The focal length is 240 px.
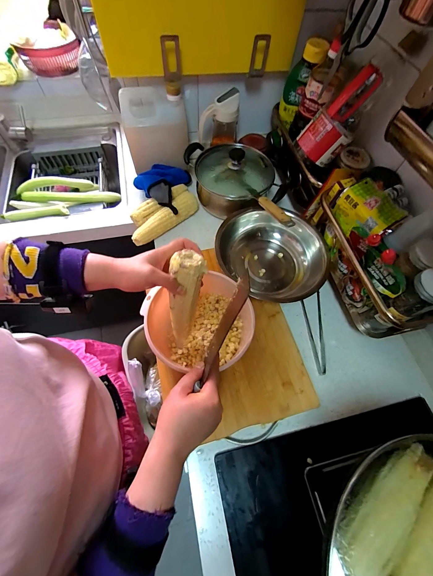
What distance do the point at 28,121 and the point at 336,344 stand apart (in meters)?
1.21

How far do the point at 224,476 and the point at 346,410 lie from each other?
0.897ft

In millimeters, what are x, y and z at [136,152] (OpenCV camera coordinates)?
(-226, -385, 678)

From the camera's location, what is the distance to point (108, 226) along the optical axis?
66.9cm

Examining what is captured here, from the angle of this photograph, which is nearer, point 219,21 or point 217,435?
point 217,435

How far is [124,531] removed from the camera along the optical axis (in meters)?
0.24

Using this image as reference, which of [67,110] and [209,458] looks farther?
[67,110]

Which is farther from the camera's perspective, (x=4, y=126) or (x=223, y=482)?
(x=4, y=126)

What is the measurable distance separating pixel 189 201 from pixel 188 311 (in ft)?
1.20

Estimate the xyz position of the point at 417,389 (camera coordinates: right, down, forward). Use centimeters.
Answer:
(42.8, 21.7, 51.0)

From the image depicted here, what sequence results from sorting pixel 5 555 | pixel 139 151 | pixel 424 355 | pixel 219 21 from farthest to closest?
pixel 219 21 > pixel 139 151 > pixel 424 355 > pixel 5 555

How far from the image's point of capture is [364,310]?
1.664 feet

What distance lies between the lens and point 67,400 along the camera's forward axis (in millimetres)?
282

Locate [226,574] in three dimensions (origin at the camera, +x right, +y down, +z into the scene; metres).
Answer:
(0.016, 0.452, 0.375)

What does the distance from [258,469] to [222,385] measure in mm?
157

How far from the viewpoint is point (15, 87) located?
0.81 meters

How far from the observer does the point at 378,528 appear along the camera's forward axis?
276 mm

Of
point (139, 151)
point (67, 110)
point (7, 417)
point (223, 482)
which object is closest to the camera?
point (7, 417)

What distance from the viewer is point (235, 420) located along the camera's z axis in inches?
17.80

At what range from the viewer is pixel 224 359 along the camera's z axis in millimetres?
470

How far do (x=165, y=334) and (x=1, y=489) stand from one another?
1.151ft

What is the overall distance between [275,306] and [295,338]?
84 millimetres

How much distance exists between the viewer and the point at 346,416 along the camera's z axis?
0.48m
